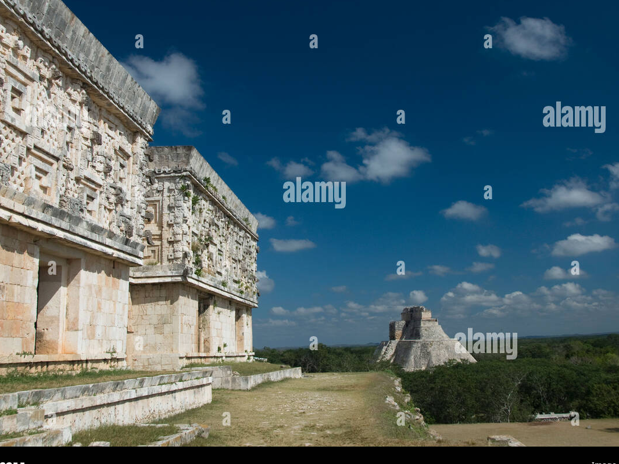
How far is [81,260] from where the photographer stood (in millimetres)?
11635

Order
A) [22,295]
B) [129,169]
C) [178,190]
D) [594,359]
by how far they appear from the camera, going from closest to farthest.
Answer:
[22,295] < [129,169] < [178,190] < [594,359]

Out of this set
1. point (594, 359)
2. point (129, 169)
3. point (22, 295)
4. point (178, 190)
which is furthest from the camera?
point (594, 359)

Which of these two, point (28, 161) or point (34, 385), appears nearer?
point (34, 385)

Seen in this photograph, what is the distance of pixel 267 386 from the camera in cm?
1682

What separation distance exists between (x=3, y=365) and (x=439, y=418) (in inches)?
1064

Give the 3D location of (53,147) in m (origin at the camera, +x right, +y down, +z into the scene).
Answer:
(-5.26, -1.75, 10.86)

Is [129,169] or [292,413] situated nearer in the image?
[292,413]

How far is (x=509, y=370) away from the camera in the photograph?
35628 millimetres

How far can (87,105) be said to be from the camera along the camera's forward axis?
12.6 meters

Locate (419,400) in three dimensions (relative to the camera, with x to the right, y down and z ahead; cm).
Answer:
(691, 1058, 3319)

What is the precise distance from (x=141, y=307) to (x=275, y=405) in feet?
24.5

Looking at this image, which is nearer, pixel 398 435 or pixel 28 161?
pixel 398 435

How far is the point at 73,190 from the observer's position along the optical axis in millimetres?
11664

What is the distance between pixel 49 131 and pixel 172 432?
708 cm

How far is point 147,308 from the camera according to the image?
17.5 m

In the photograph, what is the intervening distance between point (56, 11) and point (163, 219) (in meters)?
8.48

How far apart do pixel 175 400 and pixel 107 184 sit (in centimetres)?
609

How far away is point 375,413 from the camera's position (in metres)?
10.6

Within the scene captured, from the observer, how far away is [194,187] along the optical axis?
19.6m

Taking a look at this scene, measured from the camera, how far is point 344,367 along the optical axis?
39.6 m

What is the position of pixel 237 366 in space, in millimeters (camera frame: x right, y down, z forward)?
(-2765, 5148, 20384)
